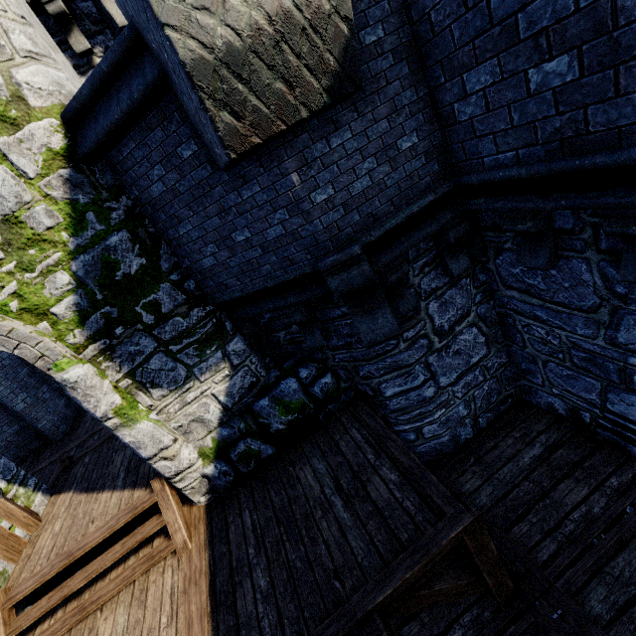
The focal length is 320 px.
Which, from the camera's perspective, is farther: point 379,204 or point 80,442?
point 80,442

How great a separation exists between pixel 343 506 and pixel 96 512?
409cm

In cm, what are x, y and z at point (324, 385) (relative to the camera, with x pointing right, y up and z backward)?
(10, -106, -502)

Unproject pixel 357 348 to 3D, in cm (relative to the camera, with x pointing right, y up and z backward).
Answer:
(58, -45, -473)

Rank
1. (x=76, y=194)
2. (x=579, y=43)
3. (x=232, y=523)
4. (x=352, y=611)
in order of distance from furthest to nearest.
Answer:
1. (x=232, y=523)
2. (x=76, y=194)
3. (x=352, y=611)
4. (x=579, y=43)

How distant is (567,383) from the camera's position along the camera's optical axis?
186 inches

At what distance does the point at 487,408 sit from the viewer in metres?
5.80

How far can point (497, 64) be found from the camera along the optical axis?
256 centimetres

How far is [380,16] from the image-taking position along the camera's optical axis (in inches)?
114

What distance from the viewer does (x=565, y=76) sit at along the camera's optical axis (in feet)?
7.32

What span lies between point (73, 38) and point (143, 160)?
578cm

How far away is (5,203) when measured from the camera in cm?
330

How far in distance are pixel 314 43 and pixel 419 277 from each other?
2942mm

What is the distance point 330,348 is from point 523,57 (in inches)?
148

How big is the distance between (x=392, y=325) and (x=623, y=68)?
109 inches

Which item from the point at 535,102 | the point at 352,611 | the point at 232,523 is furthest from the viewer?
the point at 232,523

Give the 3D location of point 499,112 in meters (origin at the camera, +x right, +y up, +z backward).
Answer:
(1.58, 1.79, -2.77)

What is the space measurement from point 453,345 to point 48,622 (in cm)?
704

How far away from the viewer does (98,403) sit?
393 cm

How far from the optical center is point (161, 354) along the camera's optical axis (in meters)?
4.27

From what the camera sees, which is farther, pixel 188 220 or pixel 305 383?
pixel 305 383

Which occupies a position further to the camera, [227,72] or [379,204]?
[379,204]

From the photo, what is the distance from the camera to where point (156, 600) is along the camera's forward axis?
3.90 metres
